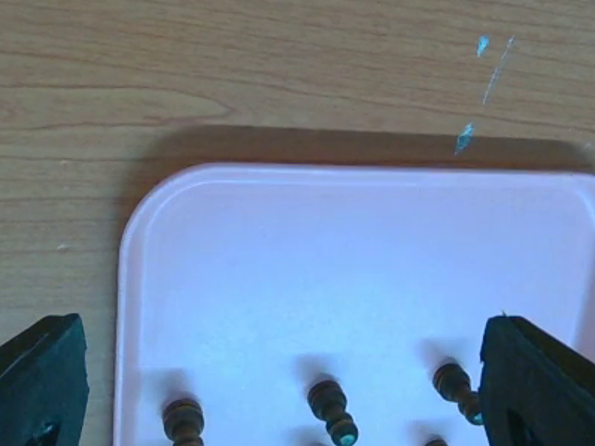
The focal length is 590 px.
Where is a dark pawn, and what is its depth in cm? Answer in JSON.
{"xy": [327, 399], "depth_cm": 24.0}
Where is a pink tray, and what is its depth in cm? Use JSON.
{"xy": [267, 279], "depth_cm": 23.0}
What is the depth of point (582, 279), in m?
0.273
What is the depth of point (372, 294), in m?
0.244
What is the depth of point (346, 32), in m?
0.218
